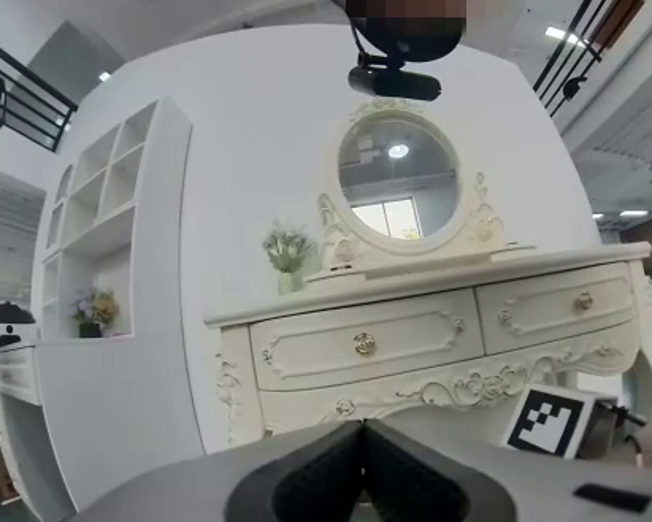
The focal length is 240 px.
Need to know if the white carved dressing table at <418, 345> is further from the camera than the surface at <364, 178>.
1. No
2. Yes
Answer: 1
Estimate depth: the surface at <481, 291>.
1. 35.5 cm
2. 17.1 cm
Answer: 1
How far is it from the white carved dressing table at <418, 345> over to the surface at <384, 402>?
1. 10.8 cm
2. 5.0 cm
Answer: 1
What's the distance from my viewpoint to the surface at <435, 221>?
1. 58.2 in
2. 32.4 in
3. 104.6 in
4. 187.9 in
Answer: 2
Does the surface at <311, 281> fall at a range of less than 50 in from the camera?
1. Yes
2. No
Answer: 1
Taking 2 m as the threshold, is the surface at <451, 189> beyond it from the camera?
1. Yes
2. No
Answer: 2
